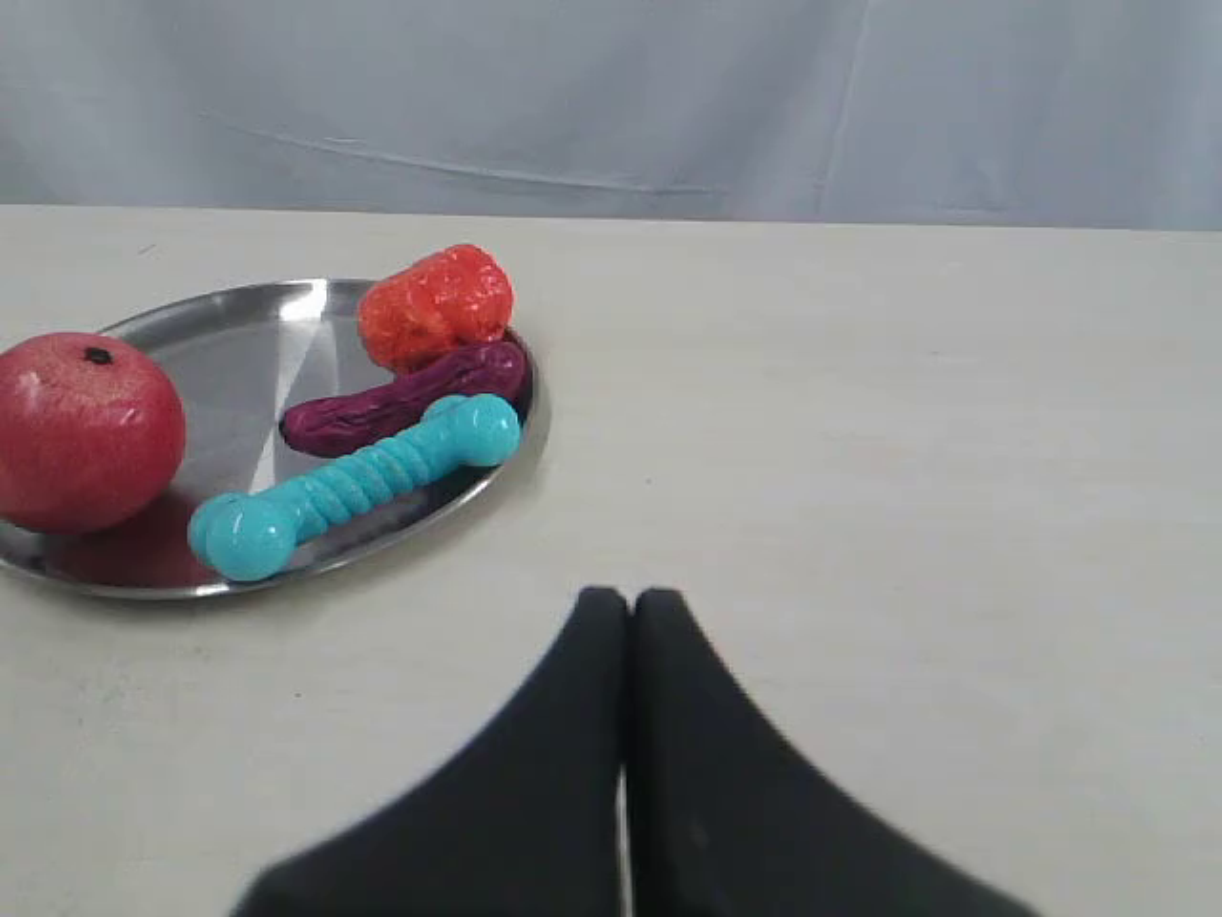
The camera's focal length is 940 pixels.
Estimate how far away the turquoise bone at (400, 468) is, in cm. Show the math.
Physical size ≈ 13.8 cm
Edge pixels: (198, 556), (517, 418)
Size in the image = sqrt((517 - 198)^2 + (556 - 418)^2) = 348 px
Depth = focal length * physical size / size in the image = 940 * 13.8 / 348 = 37.3 cm
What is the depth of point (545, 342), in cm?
53.7
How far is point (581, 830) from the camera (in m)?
0.065
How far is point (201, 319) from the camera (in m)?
0.538
